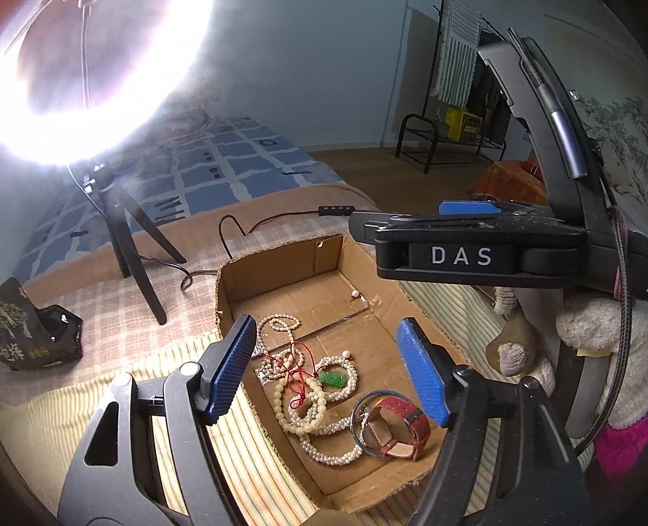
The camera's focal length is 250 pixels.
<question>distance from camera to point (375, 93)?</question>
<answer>1614 millimeters</answer>
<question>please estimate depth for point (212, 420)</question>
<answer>61 millimeters</answer>
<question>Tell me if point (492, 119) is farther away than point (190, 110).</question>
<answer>yes</answer>
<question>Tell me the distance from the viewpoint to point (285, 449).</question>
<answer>148 millimeters</answer>
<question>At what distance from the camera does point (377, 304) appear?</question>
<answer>289 millimeters</answer>
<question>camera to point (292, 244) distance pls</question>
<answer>291 millimeters</answer>
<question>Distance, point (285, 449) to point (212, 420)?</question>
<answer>130 millimeters</answer>
